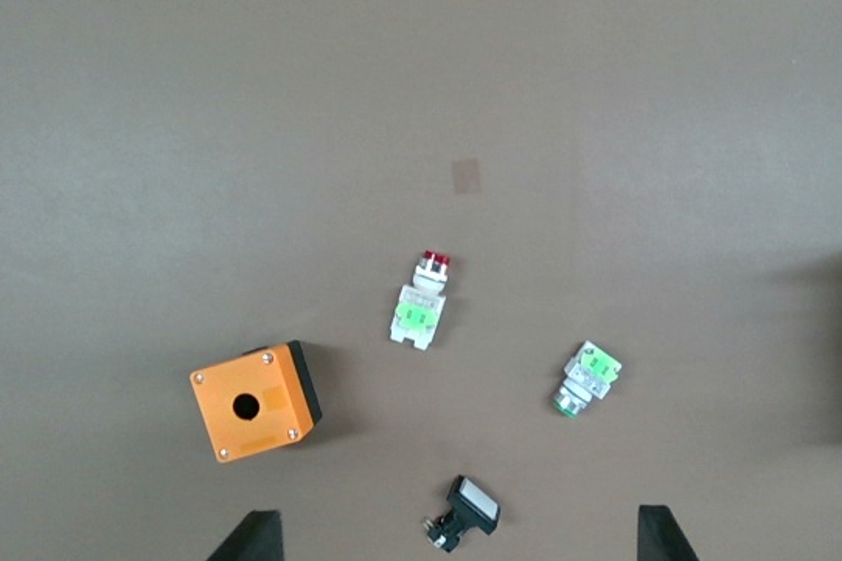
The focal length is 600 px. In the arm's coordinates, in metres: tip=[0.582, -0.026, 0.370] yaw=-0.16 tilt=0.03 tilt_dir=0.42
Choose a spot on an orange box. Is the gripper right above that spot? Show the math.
Orange box: pixel (257, 397)
Going straight down, the gripper lands at: (482, 332)
Gap right in the image ≈ -0.178 m
Gap up in the image ≈ -0.038 m
Image right, in the arm's axes = (cos(yaw), sin(yaw)) = (cos(-0.16), sin(-0.16)) = (0.987, -0.159)
Image up, in the arm's axes = (-sin(yaw), cos(yaw)) = (0.159, 0.987)
Move = gap right × image right + gap up × image up = -0.178 × (0.987, -0.159) + (-0.038) × (0.159, 0.987) = (-0.182, -0.009) m
New position = tip + move = (0.582, -0.026) + (-0.182, -0.009) = (0.400, -0.035) m
Length of the move = √((-0.182)² + (-0.009)²) = 0.182 m
Lined up (within 0.02 m)? 0.182 ≥ 0.02, so no
